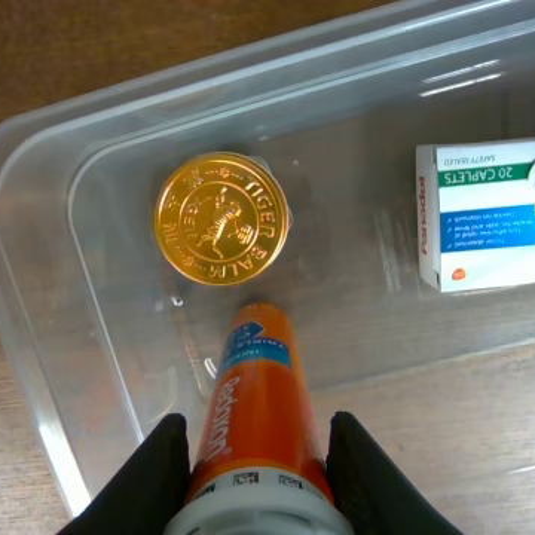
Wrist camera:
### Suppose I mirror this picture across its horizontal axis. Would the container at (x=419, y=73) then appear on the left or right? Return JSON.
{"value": "right"}

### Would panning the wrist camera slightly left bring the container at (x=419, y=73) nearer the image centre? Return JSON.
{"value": "no"}

